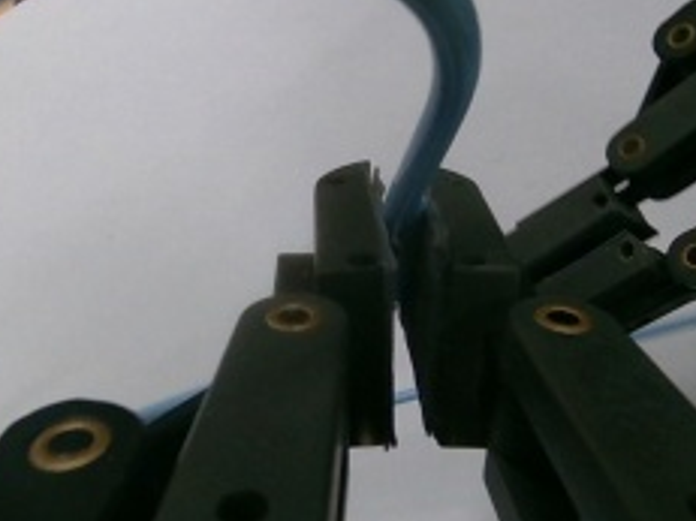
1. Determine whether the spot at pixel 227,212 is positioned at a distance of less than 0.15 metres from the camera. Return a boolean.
False
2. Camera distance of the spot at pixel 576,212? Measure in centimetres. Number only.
13.2
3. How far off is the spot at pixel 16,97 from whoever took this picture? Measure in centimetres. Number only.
35.2
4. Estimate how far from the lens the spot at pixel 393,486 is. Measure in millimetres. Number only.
247
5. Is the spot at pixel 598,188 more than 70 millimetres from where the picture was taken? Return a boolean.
True
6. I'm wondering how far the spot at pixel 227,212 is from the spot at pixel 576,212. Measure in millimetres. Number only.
212
